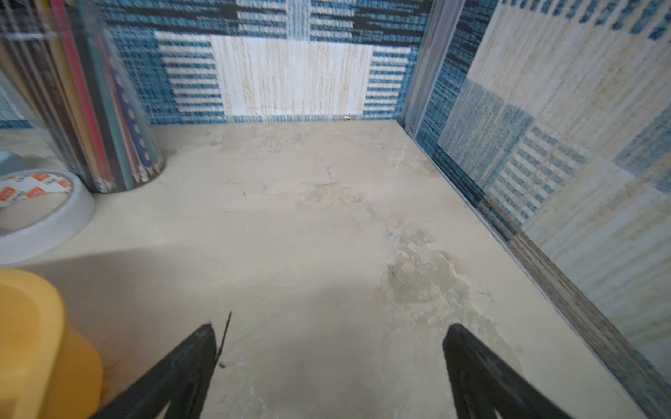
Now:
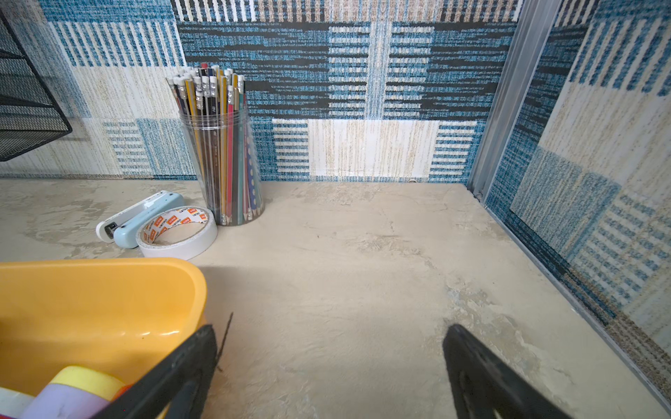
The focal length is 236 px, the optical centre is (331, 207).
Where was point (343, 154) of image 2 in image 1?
[265, 87]
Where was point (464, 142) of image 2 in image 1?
[398, 73]
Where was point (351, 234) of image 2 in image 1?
[284, 186]
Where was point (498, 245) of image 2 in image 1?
[430, 183]
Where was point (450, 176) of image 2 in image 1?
[384, 112]
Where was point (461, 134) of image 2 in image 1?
[394, 64]
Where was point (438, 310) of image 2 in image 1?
[381, 257]
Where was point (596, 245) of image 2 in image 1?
[507, 174]
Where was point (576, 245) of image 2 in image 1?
[491, 176]
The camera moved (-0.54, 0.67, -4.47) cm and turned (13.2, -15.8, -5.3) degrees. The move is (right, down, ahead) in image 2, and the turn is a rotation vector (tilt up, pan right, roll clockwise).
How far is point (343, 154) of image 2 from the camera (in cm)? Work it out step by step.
Same point in image 1: (265, 87)
Lens distortion: small, but non-square pixels can throw off triangulation
Estimated depth ≈ 49.0 cm
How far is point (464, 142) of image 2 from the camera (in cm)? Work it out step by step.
Same point in image 1: (398, 73)
Lens distortion: small, but non-square pixels can throw off triangulation
Estimated depth ≈ 47.2 cm
